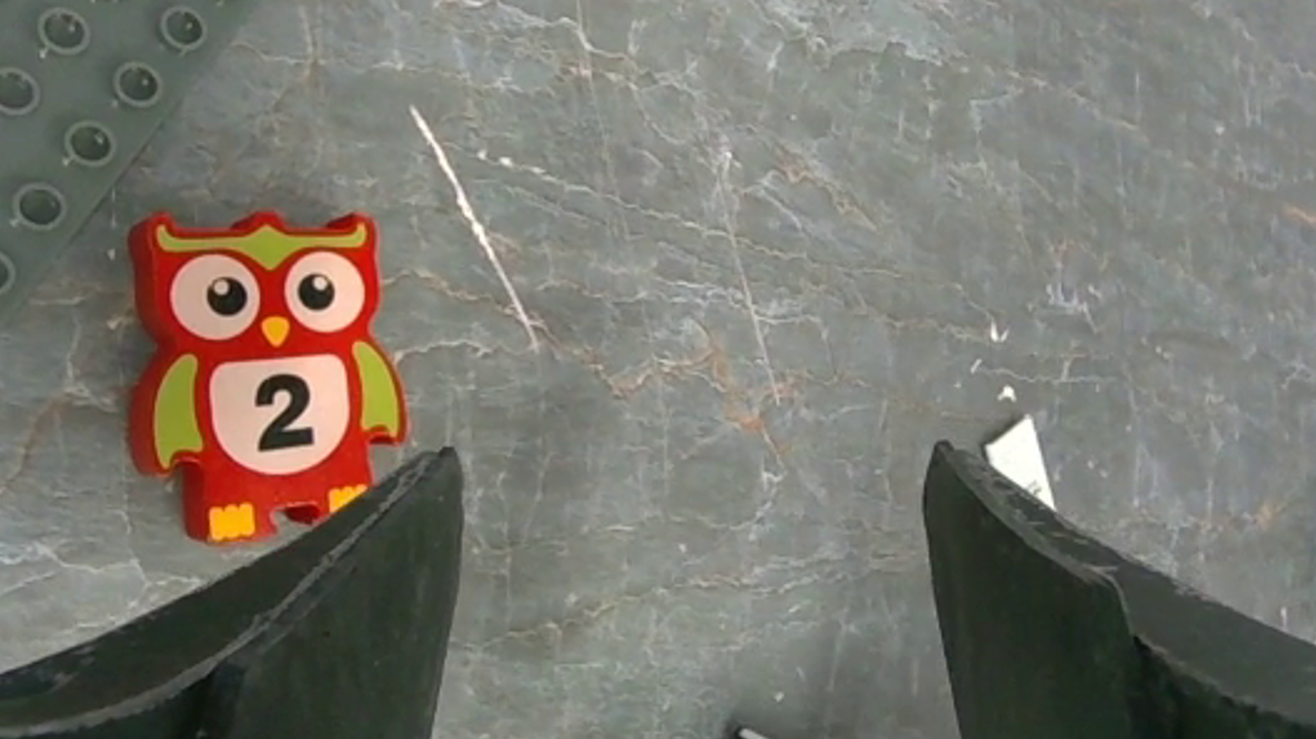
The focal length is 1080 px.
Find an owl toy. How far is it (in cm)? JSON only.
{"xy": [263, 405], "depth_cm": 22.8}
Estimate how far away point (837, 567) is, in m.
0.36
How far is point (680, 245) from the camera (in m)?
0.32
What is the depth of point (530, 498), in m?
0.29
